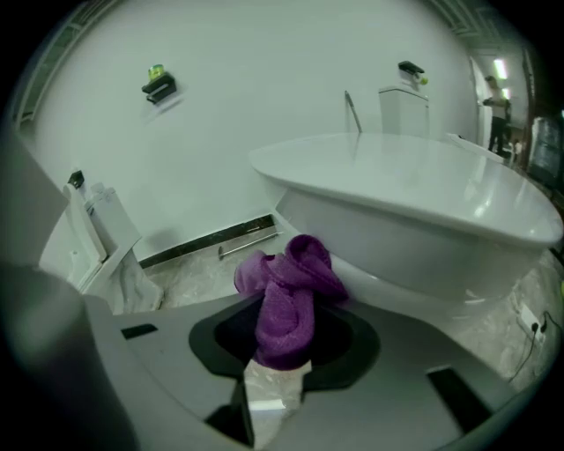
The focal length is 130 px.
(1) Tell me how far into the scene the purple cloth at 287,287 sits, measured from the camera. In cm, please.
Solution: 9.2
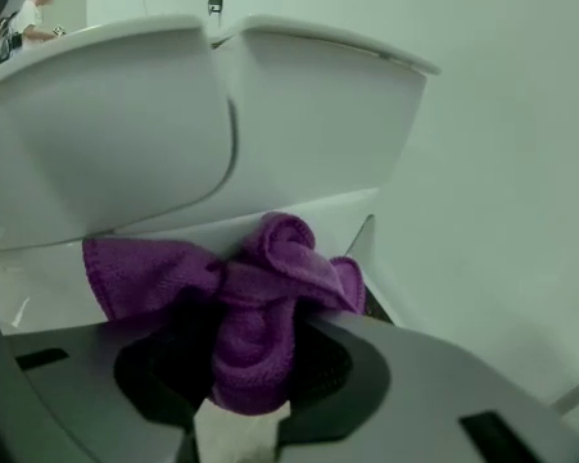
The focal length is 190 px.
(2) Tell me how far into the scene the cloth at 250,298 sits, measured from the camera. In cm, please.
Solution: 9.5
